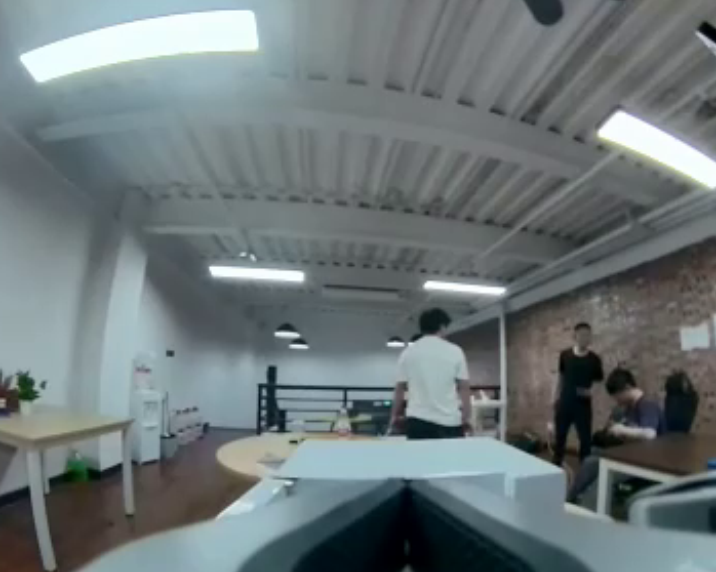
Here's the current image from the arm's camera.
Q: what is distance of the spot at pixel x=546, y=458 to the camera
Reply in plain English.
A: The spot at pixel x=546, y=458 is at a depth of 3.07 m.
Q: How far is the spot at pixel x=546, y=458 from the spot at pixel x=226, y=368? Reply in plain English.
A: The spot at pixel x=546, y=458 and the spot at pixel x=226, y=368 are 5.23 m apart.
Q: which one is more distant the spot at pixel x=618, y=253 or the spot at pixel x=226, y=368
Reply in plain English.
A: Between the spot at pixel x=618, y=253 and the spot at pixel x=226, y=368, the one lying at greater depth is the spot at pixel x=226, y=368.
Q: the spot at pixel x=362, y=283 or the spot at pixel x=165, y=359 nearer to camera
Reply in plain English.
A: Of the spot at pixel x=362, y=283 and the spot at pixel x=165, y=359, nearest the camera position is the spot at pixel x=165, y=359.
Q: Camera-to-spot at pixel x=673, y=349 range? Reply in plain English.
A: The distance from the camera to the spot at pixel x=673, y=349 is 2.01 m.
